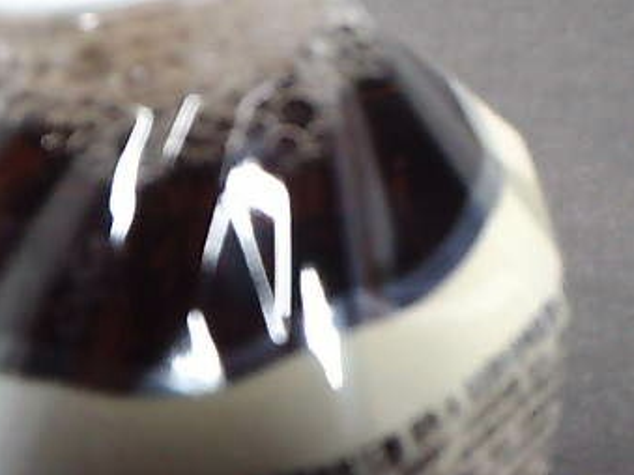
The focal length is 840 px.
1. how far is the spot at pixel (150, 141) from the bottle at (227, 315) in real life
The distance is about 1.6 cm.
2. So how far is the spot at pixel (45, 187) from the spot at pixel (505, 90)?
Looks like 36.8 cm.
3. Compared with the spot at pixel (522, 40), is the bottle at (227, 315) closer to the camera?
yes
